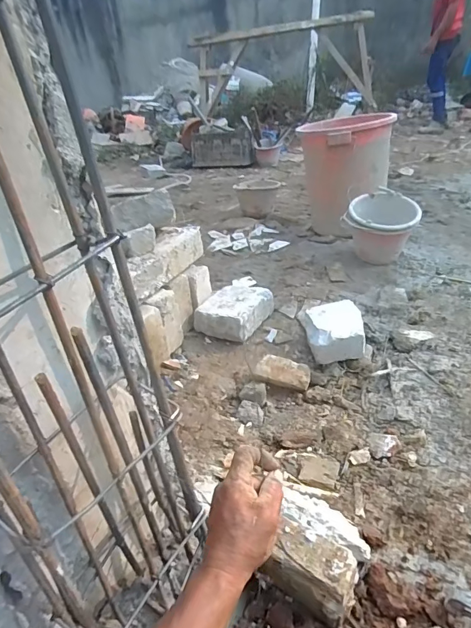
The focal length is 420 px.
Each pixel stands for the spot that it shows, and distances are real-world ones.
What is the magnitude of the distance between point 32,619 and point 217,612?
1.018ft

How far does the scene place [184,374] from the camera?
1.30 meters

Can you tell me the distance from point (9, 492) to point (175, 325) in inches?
41.18

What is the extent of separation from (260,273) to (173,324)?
67.2 centimetres

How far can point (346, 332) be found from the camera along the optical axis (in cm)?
127.5

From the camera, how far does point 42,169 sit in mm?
419

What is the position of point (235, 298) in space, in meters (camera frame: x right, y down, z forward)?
(0.001, -0.055, 1.511)

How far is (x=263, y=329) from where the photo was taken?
4.919ft

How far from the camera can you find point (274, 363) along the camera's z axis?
126.6 cm

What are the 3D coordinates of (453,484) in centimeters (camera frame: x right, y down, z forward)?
(46.5, 36.4, 89.5)

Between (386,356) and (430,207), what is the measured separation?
5.420ft

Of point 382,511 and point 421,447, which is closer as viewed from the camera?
point 382,511

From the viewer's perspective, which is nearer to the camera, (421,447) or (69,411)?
(69,411)

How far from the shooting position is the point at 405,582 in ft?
2.53

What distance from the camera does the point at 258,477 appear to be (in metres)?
0.45

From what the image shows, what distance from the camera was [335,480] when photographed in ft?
3.22

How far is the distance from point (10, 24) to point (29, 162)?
110 millimetres

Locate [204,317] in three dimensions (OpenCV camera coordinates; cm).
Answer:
(-10.7, 1.2, 142.8)

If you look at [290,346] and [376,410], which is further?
[290,346]

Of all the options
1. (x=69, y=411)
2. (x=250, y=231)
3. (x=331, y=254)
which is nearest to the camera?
(x=69, y=411)

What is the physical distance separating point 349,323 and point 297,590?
78.7 centimetres

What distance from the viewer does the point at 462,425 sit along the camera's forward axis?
3.300 ft

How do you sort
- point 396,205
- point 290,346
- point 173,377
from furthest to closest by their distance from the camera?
point 396,205 → point 290,346 → point 173,377
